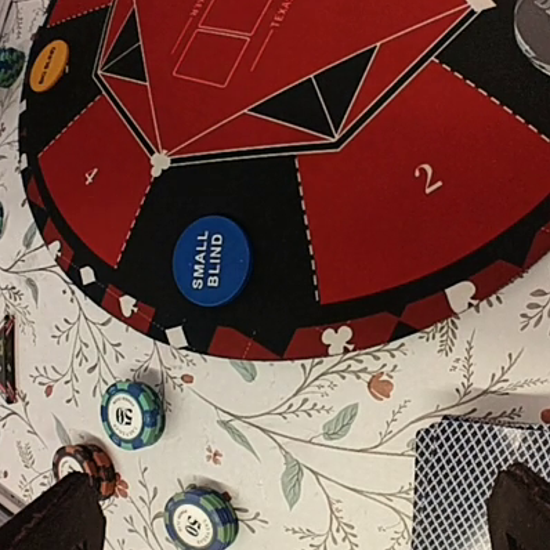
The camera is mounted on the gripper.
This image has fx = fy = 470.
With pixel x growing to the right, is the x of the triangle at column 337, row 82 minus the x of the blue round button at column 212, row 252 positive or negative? Positive
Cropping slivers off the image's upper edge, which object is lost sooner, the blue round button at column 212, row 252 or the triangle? The triangle
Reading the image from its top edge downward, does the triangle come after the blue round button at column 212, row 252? No
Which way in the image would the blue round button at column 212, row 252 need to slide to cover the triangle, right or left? Right
